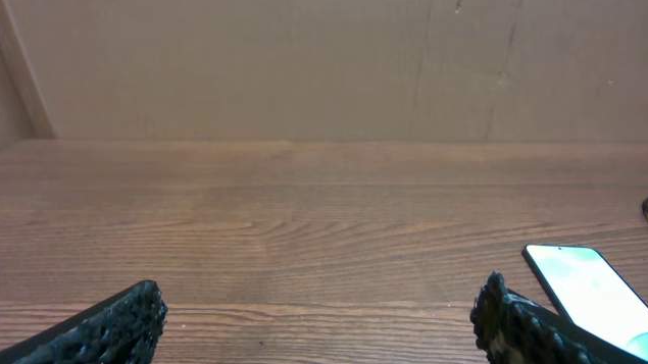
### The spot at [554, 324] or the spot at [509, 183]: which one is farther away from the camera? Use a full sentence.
In terms of distance to the camera, between the spot at [554, 324] and the spot at [509, 183] the larger belongs to the spot at [509, 183].

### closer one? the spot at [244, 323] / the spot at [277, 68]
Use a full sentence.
Looking at the spot at [244, 323] and the spot at [277, 68], the camera sits closer to the spot at [244, 323].

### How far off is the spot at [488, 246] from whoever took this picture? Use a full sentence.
Along the camera's viewing axis, the spot at [488, 246] is 368 mm out.

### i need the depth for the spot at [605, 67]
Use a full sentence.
The spot at [605, 67] appears at a camera distance of 565 mm.

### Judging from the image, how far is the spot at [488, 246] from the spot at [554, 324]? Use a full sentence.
Between the spot at [488, 246] and the spot at [554, 324], the distance is 332 mm.

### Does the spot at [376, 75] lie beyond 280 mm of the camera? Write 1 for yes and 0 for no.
1

